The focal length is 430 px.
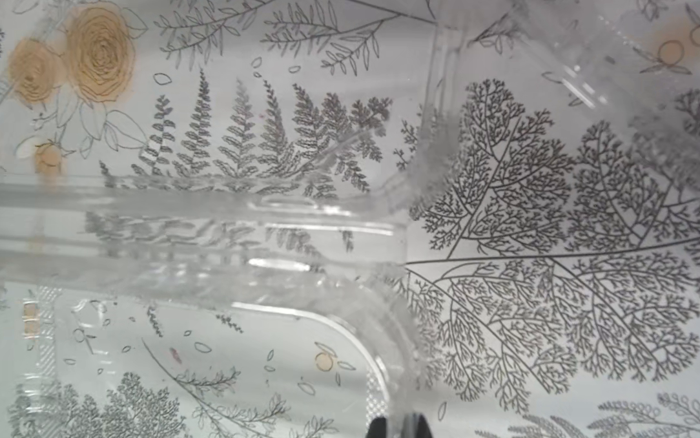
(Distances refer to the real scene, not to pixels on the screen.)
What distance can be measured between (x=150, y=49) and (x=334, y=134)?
0.093m

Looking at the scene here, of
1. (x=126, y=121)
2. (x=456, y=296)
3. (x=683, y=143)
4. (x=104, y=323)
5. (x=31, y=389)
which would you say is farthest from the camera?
(x=31, y=389)

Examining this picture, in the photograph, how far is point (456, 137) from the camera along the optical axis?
0.148 metres

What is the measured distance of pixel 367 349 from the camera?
0.567ft

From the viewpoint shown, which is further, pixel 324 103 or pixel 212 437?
pixel 212 437

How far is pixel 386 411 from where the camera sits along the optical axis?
172 mm

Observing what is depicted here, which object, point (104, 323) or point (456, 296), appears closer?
point (456, 296)

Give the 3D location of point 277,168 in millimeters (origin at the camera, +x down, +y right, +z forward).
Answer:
(-19, -28, 177)

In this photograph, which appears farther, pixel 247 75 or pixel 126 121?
pixel 126 121

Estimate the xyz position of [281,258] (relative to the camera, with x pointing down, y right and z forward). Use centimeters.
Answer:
(1.5, -2.7, 18.2)

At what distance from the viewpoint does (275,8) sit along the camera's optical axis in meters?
0.167

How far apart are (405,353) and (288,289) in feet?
0.174

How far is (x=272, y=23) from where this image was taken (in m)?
0.169

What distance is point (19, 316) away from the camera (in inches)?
9.72

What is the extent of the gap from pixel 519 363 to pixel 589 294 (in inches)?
1.31

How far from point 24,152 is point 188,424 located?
0.484 ft

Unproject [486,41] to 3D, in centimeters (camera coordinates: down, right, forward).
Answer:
(-5.6, 4.6, 14.0)

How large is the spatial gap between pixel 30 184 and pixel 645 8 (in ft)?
0.897

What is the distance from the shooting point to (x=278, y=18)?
0.167m

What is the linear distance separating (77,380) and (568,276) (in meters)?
0.237

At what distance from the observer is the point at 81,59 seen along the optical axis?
20.7 centimetres

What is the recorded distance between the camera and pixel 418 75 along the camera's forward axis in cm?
15.0

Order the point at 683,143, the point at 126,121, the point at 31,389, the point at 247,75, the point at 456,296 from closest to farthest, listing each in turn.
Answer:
the point at 683,143 < the point at 456,296 < the point at 247,75 < the point at 126,121 < the point at 31,389
